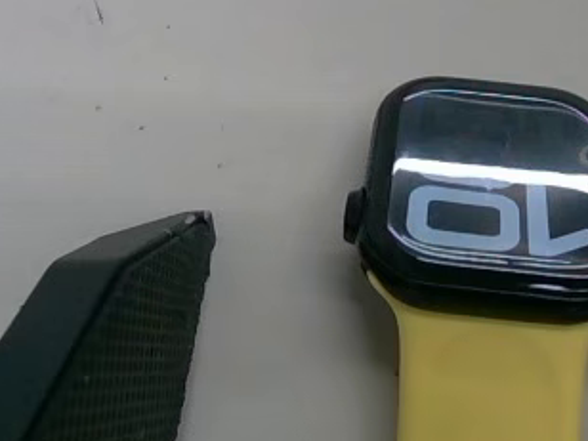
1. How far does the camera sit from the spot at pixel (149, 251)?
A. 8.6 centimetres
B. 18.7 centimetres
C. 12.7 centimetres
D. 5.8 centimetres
A
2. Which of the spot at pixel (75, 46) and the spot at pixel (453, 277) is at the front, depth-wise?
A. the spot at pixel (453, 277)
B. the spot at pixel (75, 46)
A
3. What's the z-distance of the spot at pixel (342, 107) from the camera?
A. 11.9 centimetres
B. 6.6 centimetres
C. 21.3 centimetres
A
